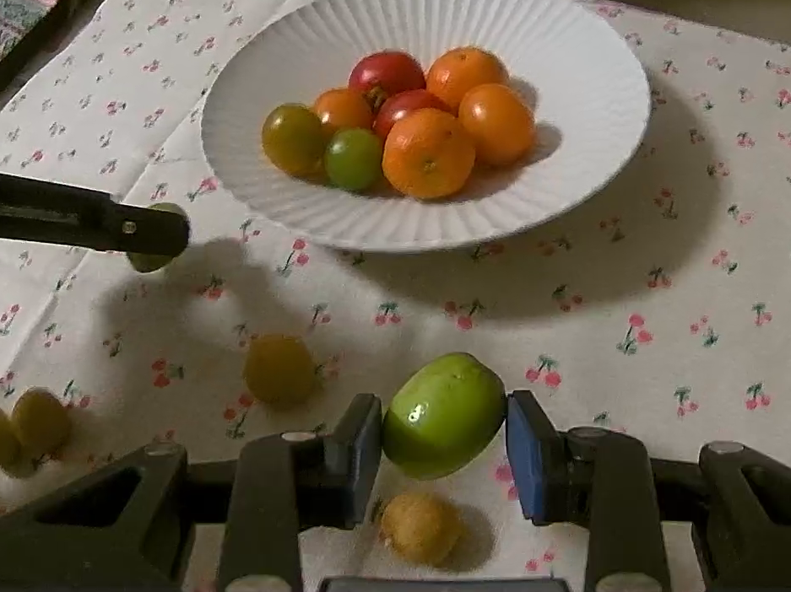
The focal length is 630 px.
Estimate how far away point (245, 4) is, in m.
0.430
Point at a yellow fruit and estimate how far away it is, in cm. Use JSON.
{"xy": [279, 370], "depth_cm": 21.9}
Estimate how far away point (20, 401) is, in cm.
21.4
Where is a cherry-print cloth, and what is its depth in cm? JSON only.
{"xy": [786, 282], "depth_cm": 25.1}
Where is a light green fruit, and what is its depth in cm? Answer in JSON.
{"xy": [446, 417], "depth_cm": 13.2}
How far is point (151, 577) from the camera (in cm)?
5.4
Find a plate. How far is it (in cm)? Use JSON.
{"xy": [431, 3], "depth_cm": 34.4}
